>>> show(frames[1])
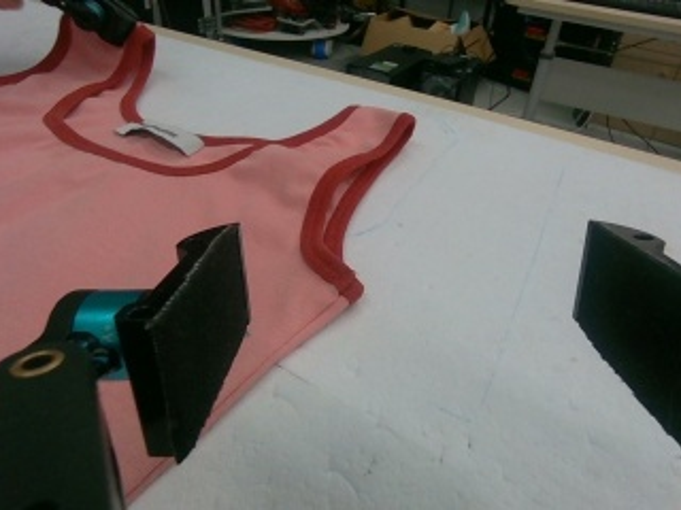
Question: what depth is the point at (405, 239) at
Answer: roughly 218 mm

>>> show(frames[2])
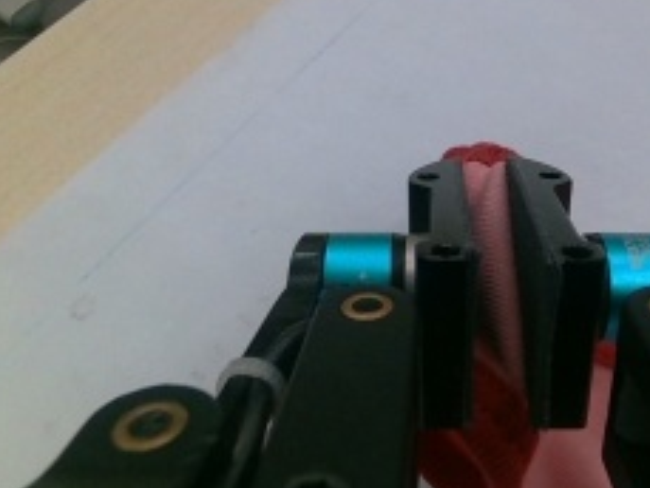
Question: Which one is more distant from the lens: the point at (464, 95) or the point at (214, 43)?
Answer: the point at (214, 43)

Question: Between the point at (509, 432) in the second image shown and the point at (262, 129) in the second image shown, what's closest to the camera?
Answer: the point at (509, 432) in the second image shown

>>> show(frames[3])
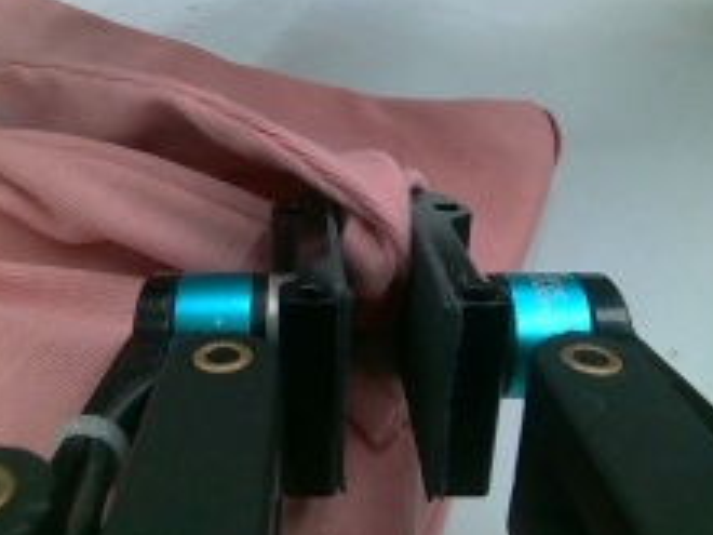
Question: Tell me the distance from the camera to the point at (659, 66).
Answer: roughly 205 mm

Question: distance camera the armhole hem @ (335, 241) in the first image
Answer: roughly 209 mm

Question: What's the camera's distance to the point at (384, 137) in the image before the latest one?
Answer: roughly 158 mm

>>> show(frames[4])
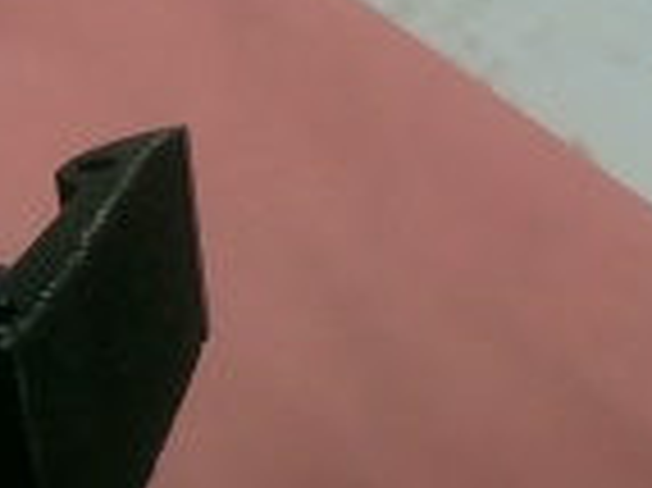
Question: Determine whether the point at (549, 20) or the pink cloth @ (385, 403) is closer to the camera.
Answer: the pink cloth @ (385, 403)

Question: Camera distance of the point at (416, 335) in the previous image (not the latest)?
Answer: roughly 94 mm

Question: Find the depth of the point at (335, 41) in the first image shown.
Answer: roughly 2304 mm

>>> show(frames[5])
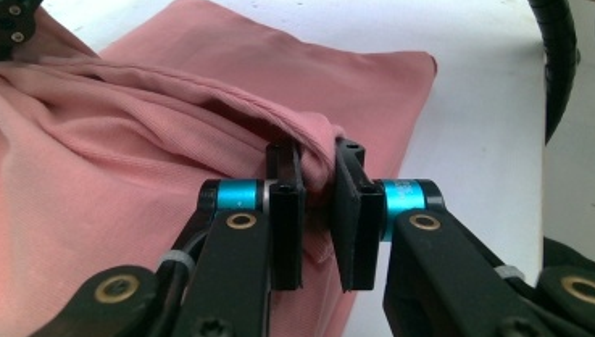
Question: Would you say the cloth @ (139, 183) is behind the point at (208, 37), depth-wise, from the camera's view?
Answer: no

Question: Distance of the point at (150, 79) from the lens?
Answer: roughly 130 mm

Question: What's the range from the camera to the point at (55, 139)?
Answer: roughly 131 mm

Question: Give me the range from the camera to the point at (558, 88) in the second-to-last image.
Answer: roughly 223 mm

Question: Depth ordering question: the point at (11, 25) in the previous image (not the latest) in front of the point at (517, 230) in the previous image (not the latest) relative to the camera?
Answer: no

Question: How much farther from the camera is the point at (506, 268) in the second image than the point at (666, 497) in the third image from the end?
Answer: 43 mm

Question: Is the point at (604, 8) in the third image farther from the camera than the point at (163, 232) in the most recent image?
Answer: yes

